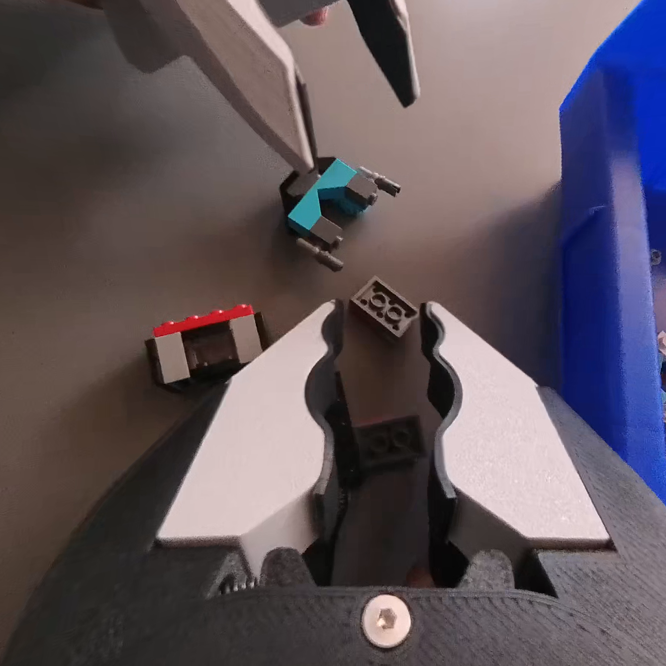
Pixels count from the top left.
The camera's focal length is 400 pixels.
Q: distance between the surface at <124, 422> and the grey brick @ <383, 307>? No need to be exact. Say it as you would aloud. -> One hundred millimetres.
Q: distance between the surface at <83, 465> and the surface at <545, 73>? No need to be exact. Say it as you would aloud. -> Two hundred sixty-three millimetres.
Q: distance between the surface at <41, 207> and the surface at <161, 260>? No need to be exact. Say it as you would aloud. -> Forty-nine millimetres.
Q: distance between the surface at <196, 225> and the surface at <51, 231>? No need to be exact. Say it as you would aloud. -> Fifty-one millimetres.
Tell me the distance between the camera and the grey brick @ <383, 307>. No need to be exact. Say it as you would aloud. -> One hundred fifty-seven millimetres.
Depth reading at the surface at <545, 73>? No need to be exact. Say it as you would aloud. -> One hundred ninety-five millimetres.
Are the camera and the surface at <83, 465> more than 100 millimetres apart? -> Yes.
